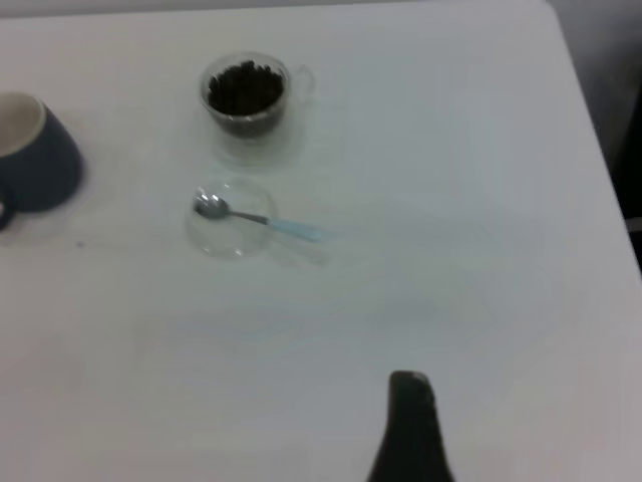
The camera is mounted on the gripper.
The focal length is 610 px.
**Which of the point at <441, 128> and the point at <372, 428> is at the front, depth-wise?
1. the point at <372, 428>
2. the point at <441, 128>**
1

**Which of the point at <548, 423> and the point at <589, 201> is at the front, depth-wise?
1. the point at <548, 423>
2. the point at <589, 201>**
1

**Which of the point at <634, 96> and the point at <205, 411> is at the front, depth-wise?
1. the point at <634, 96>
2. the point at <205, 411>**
2

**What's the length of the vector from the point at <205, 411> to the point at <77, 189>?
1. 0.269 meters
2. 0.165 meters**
1

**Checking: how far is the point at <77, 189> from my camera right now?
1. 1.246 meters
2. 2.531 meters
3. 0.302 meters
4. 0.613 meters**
4

